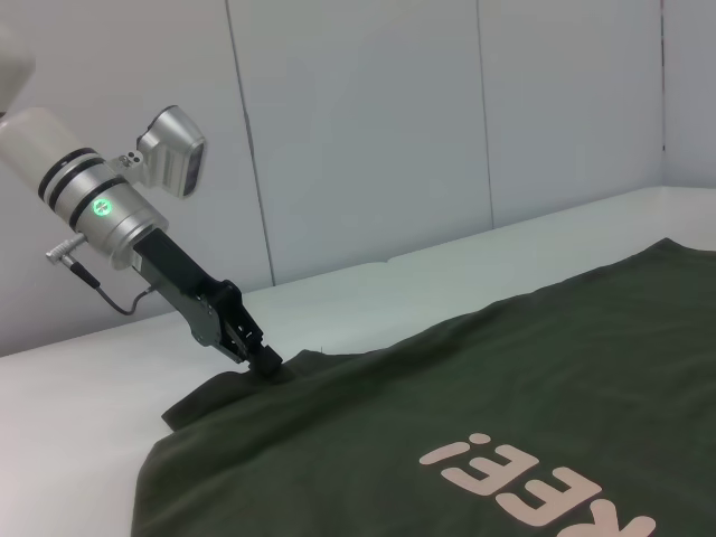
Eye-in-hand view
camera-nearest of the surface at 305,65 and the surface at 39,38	The surface at 39,38.
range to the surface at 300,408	20 inches.
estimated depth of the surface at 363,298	32 inches.
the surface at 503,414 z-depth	18 inches.
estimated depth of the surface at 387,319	28 inches.
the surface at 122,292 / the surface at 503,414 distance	22 inches.
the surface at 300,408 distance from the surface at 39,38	22 inches.
